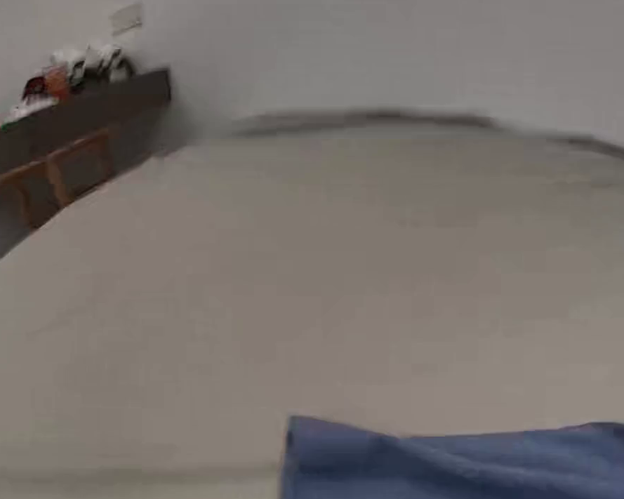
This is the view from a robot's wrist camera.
How far is pixel (501, 229) away from pixel (568, 244) in cm? Just the number.
=> 8.3
Need the closer of pixel (84, 418) and pixel (442, 262) to the camera.
=> pixel (84, 418)
What's the depth of pixel (228, 220) in this frame in cm? Just the number.
=> 54.4
Estimate the camera's range to pixel (522, 413). In cm, please. Just the number.
=> 20.6
How far is pixel (614, 142) from pixel (84, 418) in cm? Just the number.
=> 128.0
